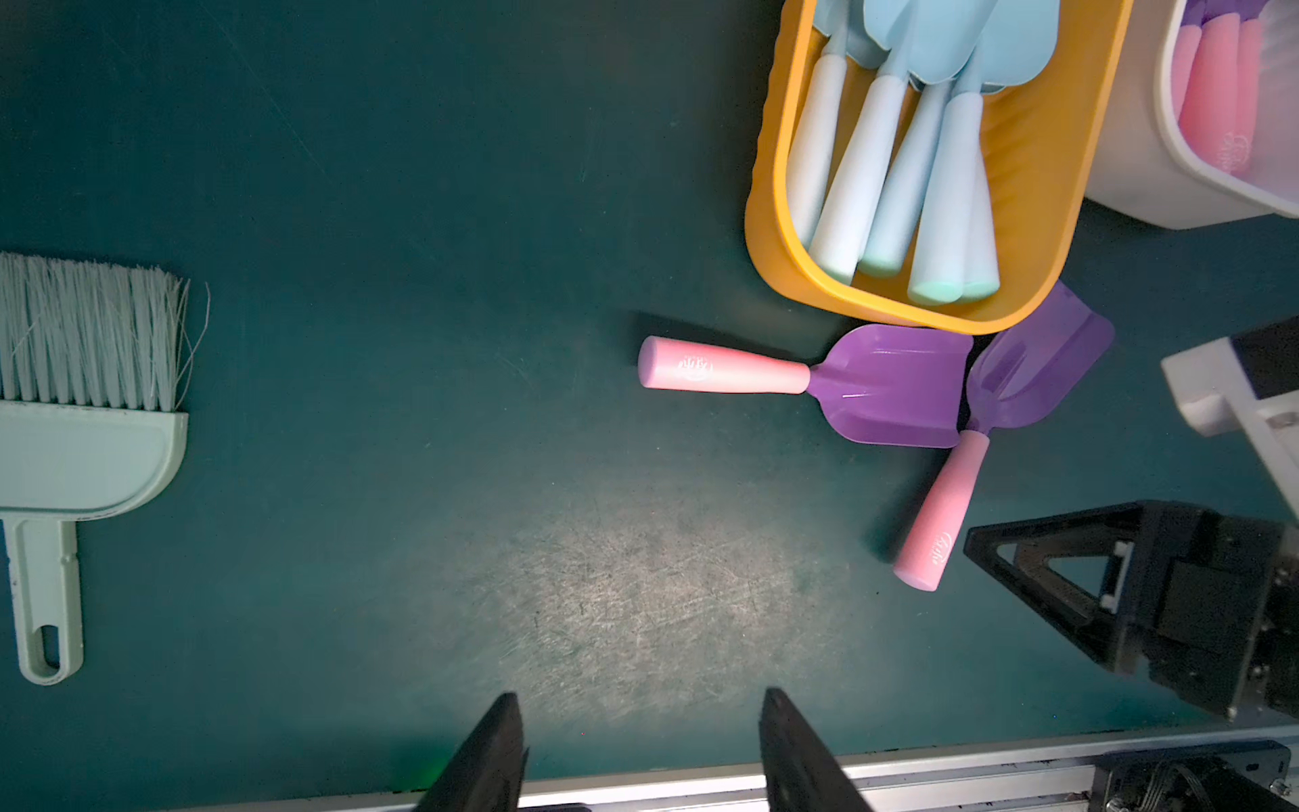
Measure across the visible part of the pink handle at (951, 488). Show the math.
Actual size ≈ 10.5 cm
Edges: (911, 586), (976, 431)
Size in the image = √((976 − 911)² + (586 − 431)²) = 168 px
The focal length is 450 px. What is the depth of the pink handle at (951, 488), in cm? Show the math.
Distance from the camera = focal length × actual size / size in the image = 450 × 10.5 / 168 = 28.1 cm
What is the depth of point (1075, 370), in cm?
29.7
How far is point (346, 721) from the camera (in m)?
0.264
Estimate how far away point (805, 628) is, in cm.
30.8
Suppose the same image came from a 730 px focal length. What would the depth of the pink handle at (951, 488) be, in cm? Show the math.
Distance from the camera = focal length × actual size / size in the image = 730 × 10.5 / 168 = 45.6 cm
